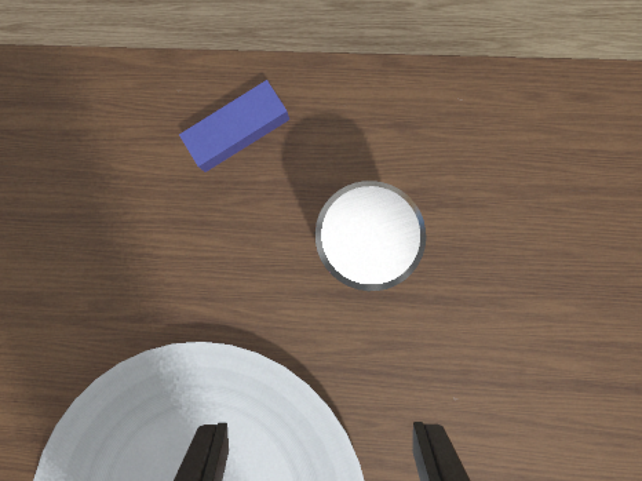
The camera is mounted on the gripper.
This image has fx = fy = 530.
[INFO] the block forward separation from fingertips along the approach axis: 33.1 centimeters.
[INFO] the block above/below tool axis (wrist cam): Up: 3.3 centimeters.
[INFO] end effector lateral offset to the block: Left: 6.6 centimeters.
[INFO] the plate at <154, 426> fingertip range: 35.1 centimeters.
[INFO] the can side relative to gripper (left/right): Right.
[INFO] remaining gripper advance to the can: 19.9 centimeters.
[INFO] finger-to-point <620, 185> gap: 40.5 centimeters.
